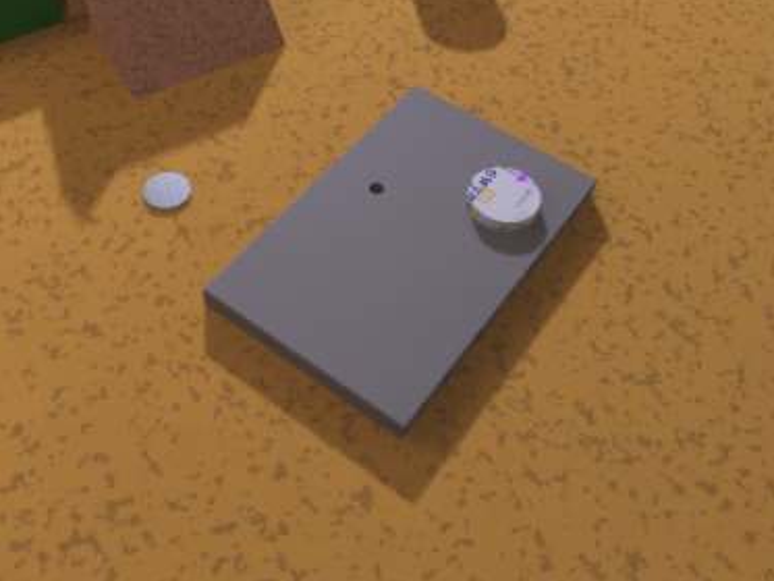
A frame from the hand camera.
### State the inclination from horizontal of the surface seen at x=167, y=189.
Roughly 0 deg.

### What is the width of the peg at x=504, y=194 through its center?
Roughly 3.3 centimeters.

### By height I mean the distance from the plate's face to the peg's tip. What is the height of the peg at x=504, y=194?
Roughly 0.7 centimeters.

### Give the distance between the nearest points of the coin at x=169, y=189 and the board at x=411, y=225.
Roughly 4.6 centimeters.

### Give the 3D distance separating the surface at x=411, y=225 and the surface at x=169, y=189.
Roughly 11.8 centimeters.

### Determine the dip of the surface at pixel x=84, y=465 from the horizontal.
Roughly 0 deg.

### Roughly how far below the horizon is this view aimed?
Roughly 55 deg.

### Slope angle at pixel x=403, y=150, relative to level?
Roughly 0 deg.

